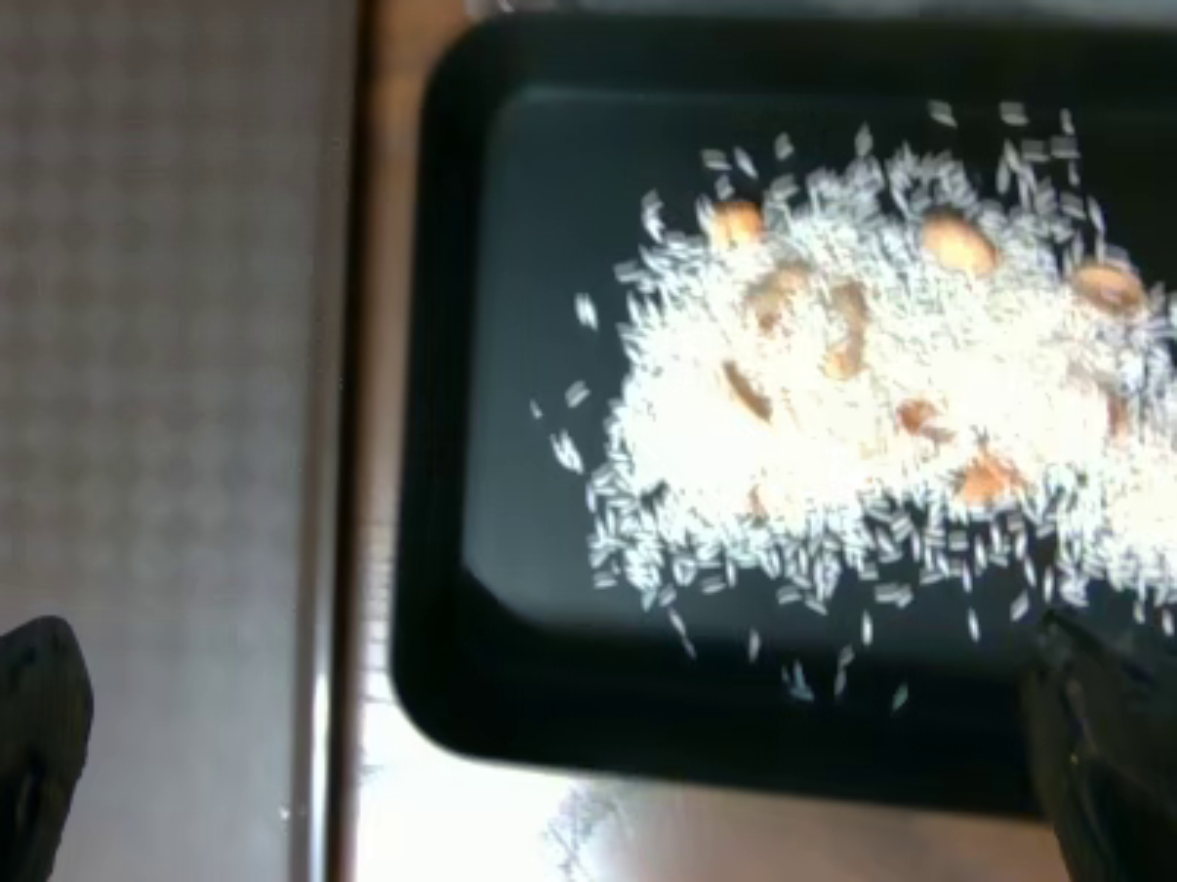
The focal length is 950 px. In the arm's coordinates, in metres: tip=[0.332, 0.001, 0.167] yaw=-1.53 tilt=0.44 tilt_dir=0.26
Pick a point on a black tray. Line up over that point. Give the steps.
Black tray: pixel (581, 104)
Going straight down, the gripper lands at: (602, 476)
Offset right in the image ≈ -0.007 m
Offset up in the image ≈ 0.104 m
Image right, in the arm's axes = (cos(yaw), sin(yaw)) = (cos(-1.53), sin(-1.53)) = (0.041, -0.999)
Image up, in the arm's axes = (-sin(yaw), cos(yaw)) = (0.999, 0.041)
Move = offset right × image right + offset up × image up = -0.007 × (0.041, -0.999) + 0.104 × (0.999, 0.041) = (0.104, 0.011) m
Target = tip + move = (0.332, 0.001) + (0.104, 0.011) = (0.436, 0.012) m
Length of the move = √(0.104² + 0.011²) = 0.105 m
Lined up to begin with (within 0.02 m)? 0.105 ≥ 0.02, so no
